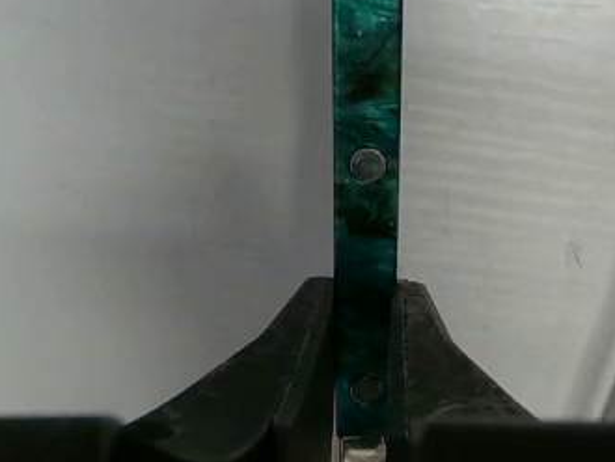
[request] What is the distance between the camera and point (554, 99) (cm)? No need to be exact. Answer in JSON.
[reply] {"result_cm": 15}
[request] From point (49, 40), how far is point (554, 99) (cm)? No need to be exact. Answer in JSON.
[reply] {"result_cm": 10}
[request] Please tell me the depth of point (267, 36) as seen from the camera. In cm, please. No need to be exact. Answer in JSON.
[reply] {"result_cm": 14}
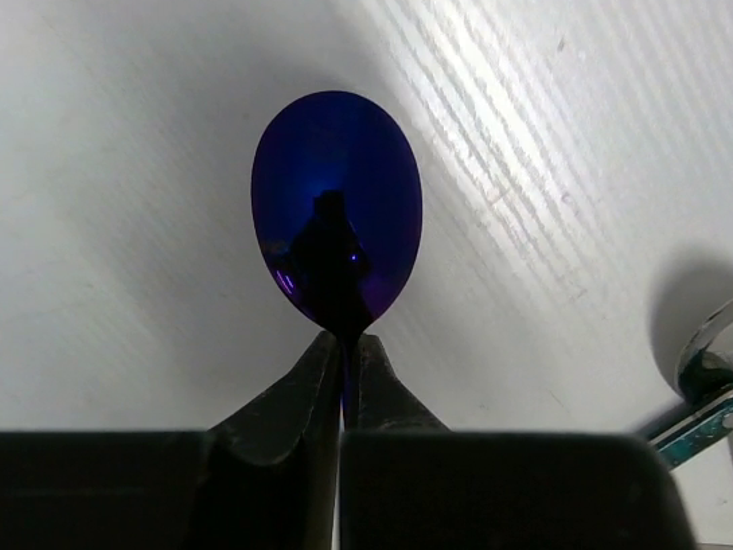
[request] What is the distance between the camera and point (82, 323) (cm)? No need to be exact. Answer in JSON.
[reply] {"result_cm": 17}
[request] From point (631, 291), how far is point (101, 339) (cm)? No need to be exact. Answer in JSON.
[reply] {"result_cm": 17}
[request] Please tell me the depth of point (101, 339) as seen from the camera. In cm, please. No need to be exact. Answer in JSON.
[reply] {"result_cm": 17}
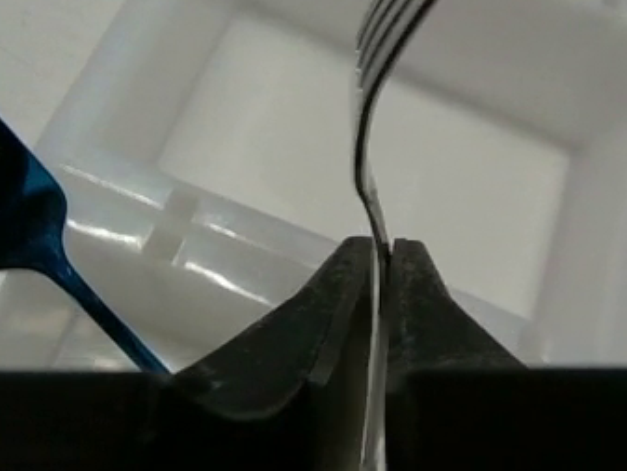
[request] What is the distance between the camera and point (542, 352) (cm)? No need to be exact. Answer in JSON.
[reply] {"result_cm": 18}
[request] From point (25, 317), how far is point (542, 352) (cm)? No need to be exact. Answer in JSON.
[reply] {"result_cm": 12}
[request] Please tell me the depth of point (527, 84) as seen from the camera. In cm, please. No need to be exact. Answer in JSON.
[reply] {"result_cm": 25}
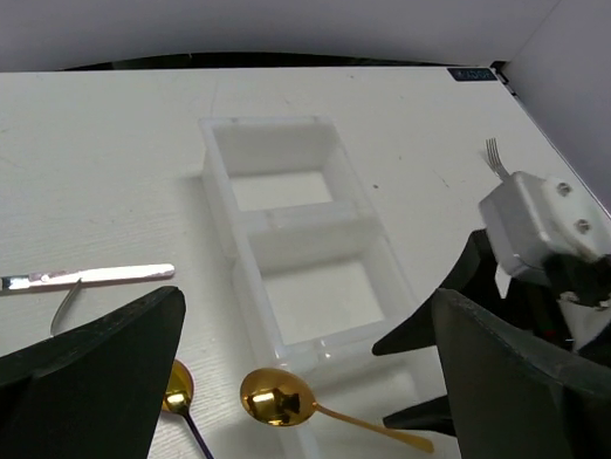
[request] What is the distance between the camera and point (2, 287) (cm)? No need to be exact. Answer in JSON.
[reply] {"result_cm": 38}
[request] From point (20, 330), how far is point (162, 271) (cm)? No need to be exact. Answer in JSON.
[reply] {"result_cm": 12}
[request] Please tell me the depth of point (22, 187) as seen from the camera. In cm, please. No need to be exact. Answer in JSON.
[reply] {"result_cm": 43}
